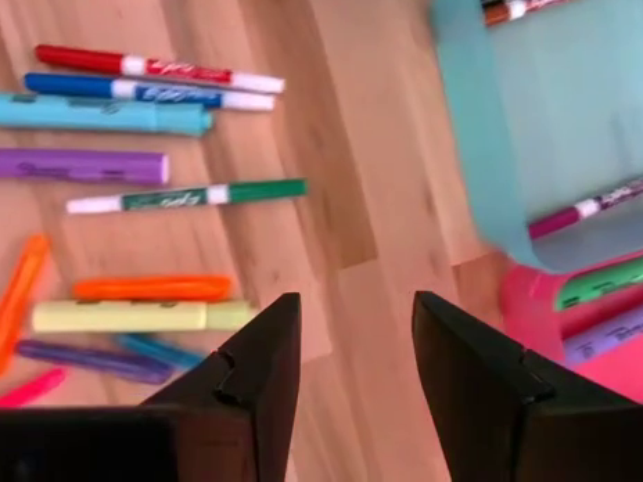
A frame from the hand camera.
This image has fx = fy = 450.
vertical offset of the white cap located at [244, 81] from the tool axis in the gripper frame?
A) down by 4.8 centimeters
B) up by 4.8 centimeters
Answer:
B
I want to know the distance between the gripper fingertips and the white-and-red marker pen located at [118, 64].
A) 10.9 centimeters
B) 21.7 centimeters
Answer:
B
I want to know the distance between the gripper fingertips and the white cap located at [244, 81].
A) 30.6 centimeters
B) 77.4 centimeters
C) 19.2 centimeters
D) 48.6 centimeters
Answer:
C
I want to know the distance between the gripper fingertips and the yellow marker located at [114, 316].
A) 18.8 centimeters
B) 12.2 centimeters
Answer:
A
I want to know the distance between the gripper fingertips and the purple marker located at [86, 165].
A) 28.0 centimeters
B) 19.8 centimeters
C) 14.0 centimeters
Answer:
B
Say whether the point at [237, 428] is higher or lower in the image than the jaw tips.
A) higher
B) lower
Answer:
B
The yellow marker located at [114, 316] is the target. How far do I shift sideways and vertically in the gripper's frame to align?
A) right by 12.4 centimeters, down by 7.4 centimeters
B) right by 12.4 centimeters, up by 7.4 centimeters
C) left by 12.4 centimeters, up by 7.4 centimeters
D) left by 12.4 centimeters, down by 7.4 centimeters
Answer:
D
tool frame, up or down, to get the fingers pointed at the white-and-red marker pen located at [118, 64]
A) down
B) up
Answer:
B
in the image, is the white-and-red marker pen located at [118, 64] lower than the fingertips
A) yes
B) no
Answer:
B
